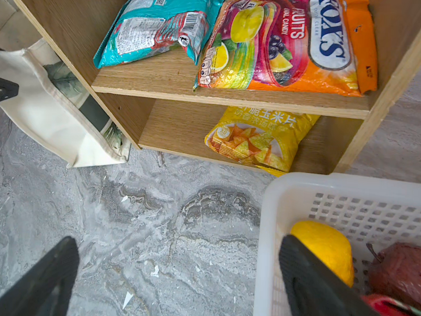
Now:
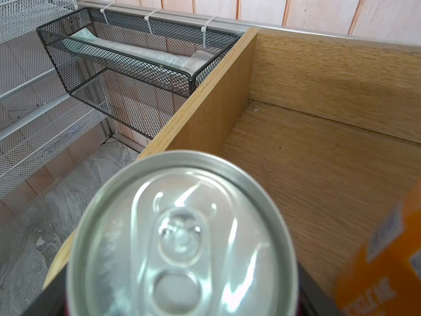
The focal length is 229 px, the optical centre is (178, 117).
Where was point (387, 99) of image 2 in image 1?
out of view
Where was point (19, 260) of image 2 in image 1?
[10, 137]
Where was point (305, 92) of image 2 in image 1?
out of view
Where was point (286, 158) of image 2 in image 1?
out of view
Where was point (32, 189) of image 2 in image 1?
hidden
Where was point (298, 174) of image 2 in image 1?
out of view
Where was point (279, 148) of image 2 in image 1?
out of view
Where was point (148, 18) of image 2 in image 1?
out of view
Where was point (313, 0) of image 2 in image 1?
out of view
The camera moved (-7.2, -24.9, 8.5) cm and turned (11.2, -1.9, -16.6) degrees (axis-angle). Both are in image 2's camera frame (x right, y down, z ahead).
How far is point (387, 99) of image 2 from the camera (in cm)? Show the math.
Same point in image 1: out of view, so can't triangulate
Depth by eye ≈ 20.3 cm
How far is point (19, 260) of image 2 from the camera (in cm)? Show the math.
Same point in image 1: (10, 137)
Lens distortion: small, but non-square pixels can throw off triangulation
Depth by eye ≈ 49.3 cm
